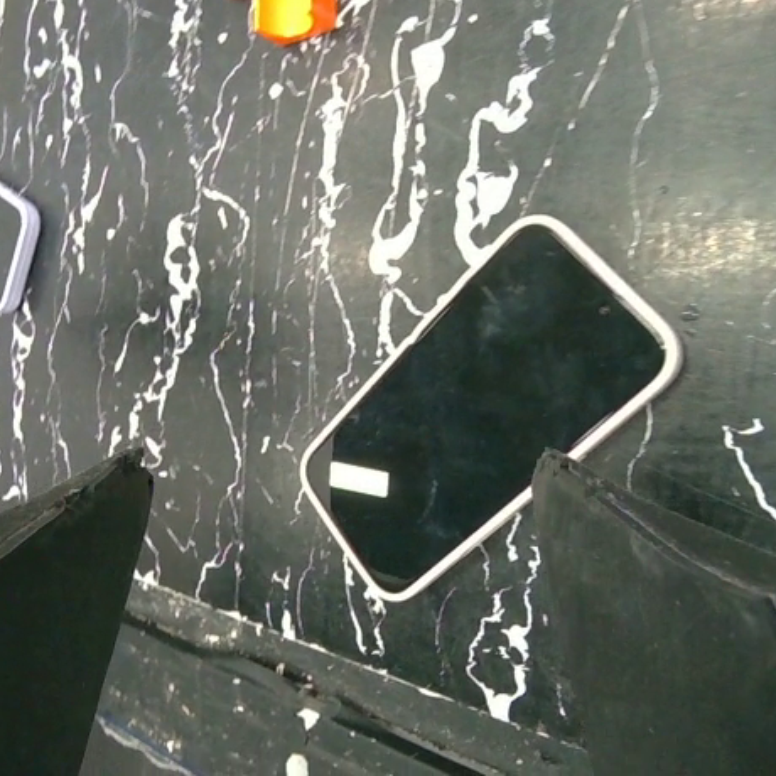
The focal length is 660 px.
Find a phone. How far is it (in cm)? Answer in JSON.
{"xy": [540, 353], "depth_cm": 22.8}
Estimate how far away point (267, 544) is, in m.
0.317
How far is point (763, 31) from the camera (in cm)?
19.7
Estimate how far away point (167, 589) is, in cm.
36.1
